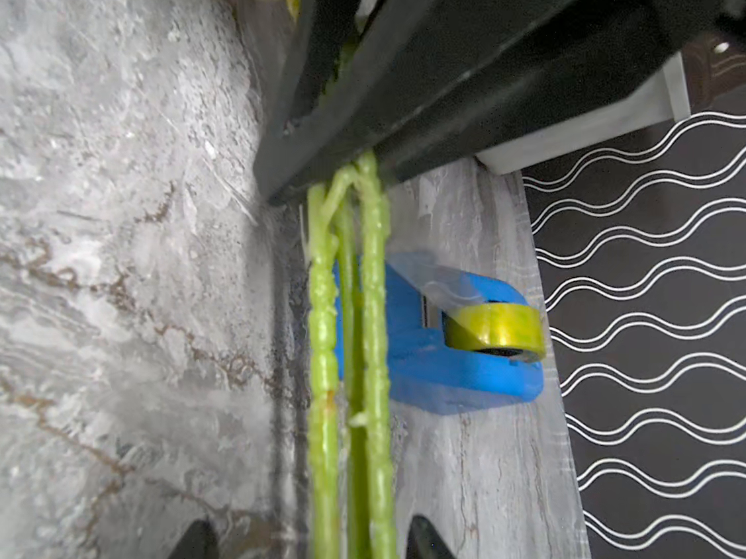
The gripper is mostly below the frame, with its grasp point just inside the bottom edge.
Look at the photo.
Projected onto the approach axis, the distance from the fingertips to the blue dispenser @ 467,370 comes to 9.6 cm.
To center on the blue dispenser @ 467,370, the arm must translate right.
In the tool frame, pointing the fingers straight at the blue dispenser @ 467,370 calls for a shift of 6.6 cm right and 2.6 cm down.
